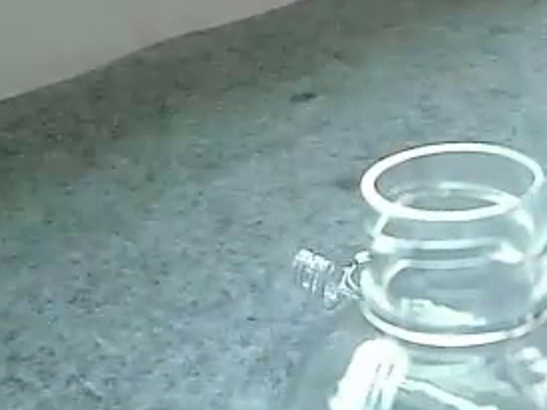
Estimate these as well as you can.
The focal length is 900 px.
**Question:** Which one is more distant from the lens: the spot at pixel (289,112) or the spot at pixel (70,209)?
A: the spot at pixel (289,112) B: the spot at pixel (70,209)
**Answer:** A: the spot at pixel (289,112)

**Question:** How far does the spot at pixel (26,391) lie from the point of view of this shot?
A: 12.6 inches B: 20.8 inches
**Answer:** A: 12.6 inches

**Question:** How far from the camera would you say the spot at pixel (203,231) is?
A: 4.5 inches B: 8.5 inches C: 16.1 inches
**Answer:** C: 16.1 inches

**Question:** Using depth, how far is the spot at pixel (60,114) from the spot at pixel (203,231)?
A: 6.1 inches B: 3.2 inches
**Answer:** A: 6.1 inches

